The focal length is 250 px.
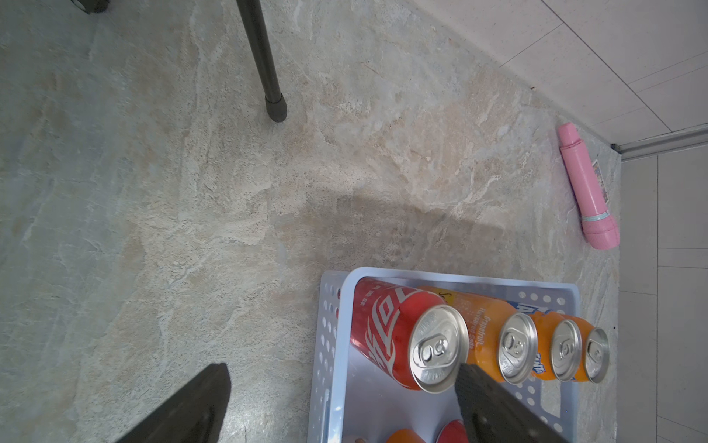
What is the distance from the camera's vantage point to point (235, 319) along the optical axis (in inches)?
8.39

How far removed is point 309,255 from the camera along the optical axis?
243mm

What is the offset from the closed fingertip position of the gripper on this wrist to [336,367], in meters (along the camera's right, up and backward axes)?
(-0.005, -0.034, -0.071)

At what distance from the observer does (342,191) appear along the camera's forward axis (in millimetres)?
261

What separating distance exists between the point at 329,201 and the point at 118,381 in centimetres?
21.2

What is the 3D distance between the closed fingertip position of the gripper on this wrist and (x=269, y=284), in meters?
0.147

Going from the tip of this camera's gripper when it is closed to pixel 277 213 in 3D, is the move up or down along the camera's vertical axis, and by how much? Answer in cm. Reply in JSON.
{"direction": "up", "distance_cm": 6.7}

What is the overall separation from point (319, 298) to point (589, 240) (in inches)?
21.65

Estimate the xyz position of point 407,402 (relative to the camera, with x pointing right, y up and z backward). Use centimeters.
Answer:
(7.4, -18.4, -28.5)

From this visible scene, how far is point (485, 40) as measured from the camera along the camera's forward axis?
37.1cm

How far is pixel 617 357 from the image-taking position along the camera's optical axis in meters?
0.561

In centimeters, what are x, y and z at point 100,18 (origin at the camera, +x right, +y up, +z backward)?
(-17.8, 14.7, -18.1)

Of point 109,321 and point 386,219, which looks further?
point 386,219

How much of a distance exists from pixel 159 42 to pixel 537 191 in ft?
1.749

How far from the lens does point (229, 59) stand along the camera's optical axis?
0.713 feet

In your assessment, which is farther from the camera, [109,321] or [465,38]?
[465,38]

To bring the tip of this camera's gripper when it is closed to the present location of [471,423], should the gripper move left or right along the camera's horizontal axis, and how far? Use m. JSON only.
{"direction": "right", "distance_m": 0.043}

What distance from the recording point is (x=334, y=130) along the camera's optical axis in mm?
259

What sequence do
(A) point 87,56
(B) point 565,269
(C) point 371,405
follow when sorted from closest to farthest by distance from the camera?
(A) point 87,56 → (C) point 371,405 → (B) point 565,269

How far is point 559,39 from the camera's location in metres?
0.360

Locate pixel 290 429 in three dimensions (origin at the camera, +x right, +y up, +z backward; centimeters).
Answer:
(-4.9, -17.1, -23.0)

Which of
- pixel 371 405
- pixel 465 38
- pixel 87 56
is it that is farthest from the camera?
pixel 465 38

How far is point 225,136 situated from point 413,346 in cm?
21.4

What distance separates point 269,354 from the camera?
0.224 m

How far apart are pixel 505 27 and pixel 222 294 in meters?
0.486

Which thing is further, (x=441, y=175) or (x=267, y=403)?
(x=441, y=175)

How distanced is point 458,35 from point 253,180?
0.348 meters
